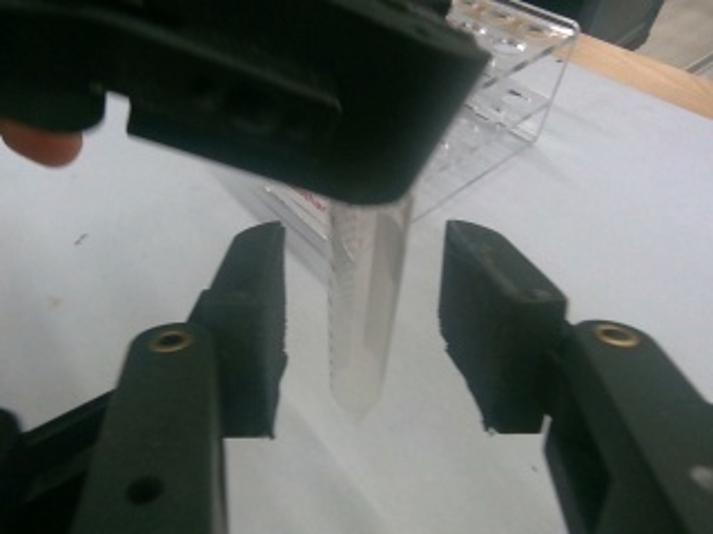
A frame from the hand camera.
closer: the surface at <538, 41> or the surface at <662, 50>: the surface at <538, 41>
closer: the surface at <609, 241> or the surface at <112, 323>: the surface at <112, 323>
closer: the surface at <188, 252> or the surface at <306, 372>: the surface at <306, 372>
